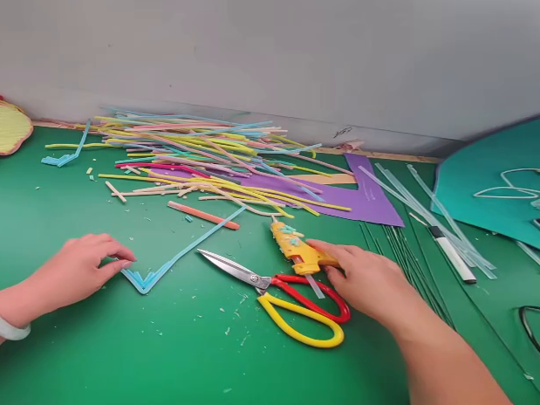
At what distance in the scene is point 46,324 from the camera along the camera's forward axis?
0.238 m

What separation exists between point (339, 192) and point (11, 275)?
602mm

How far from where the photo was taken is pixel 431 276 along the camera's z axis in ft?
1.860

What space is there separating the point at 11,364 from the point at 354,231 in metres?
0.551

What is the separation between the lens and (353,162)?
0.744 meters

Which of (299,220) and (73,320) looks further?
(299,220)

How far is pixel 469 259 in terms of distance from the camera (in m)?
0.632

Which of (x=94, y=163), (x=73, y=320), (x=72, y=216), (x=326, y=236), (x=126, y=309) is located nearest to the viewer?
(x=73, y=320)

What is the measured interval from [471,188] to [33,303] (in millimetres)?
848

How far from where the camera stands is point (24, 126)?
38.4 cm

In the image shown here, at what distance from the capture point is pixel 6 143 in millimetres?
352

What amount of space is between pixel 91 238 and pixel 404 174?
2.244 ft

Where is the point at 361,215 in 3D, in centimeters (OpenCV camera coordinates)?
(14.1, 3.0, 61.0)

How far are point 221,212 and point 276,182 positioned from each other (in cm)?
15.1

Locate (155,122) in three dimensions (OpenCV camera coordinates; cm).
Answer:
(-20.5, -20.9, 50.0)

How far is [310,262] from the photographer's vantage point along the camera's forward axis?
0.443m

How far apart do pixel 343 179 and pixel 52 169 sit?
570 millimetres

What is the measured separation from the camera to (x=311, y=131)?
73.9cm

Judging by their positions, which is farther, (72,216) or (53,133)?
(53,133)

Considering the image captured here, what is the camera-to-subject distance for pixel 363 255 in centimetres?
45.1

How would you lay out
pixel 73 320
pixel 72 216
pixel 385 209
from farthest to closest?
pixel 385 209 → pixel 72 216 → pixel 73 320

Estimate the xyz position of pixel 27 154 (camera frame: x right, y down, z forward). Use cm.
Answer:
(-42.0, -12.4, 37.8)

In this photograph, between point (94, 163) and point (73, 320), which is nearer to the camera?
point (73, 320)
